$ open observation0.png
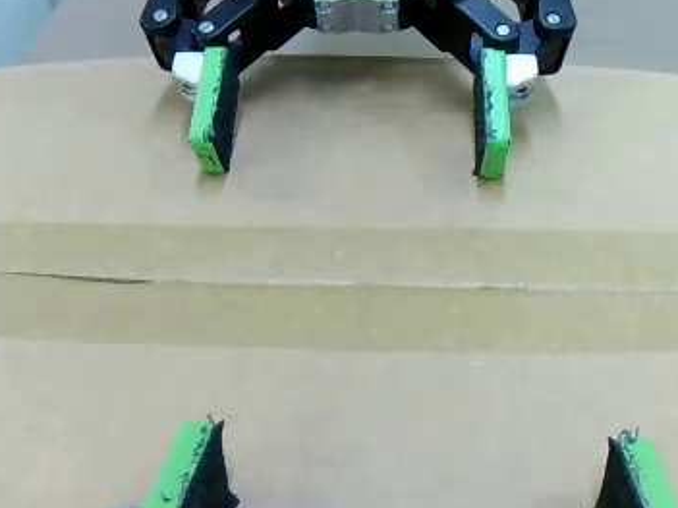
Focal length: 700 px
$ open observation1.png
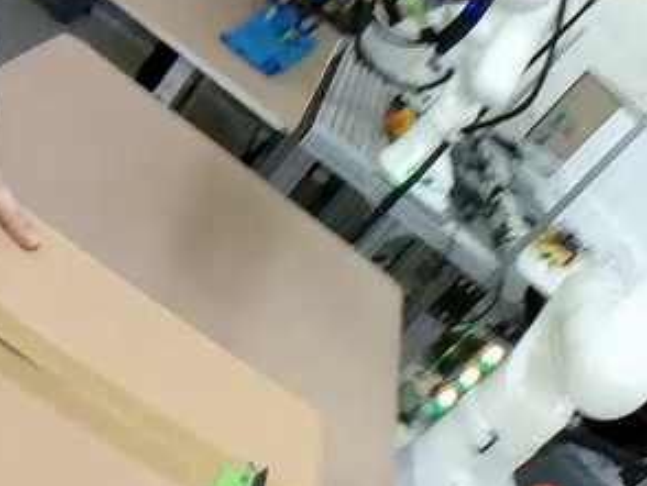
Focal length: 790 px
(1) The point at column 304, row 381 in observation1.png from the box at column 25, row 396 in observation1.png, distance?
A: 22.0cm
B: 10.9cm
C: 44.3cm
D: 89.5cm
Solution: C
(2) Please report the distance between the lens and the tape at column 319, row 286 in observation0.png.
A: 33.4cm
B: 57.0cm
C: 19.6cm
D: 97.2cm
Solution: C
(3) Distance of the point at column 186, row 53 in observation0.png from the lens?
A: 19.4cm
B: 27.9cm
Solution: B
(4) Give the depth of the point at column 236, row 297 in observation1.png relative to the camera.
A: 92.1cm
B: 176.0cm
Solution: A
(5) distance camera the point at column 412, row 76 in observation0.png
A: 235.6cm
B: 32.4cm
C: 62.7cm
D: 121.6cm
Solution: B
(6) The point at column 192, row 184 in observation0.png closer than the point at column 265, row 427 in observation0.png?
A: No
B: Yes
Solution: A
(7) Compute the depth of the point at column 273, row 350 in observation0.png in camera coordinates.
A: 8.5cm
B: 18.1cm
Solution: B
